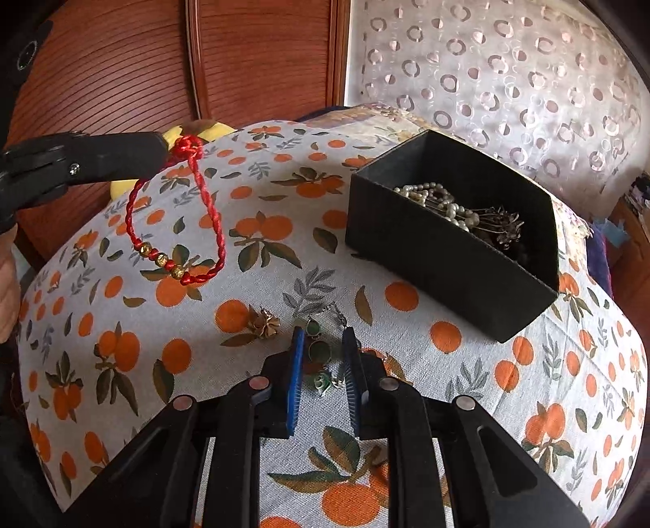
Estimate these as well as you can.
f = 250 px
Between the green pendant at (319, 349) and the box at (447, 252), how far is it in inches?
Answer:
3.3 inches
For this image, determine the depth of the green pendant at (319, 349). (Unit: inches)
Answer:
5.0 inches
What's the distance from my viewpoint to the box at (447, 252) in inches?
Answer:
4.5 inches
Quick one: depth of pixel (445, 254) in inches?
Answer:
4.6 inches
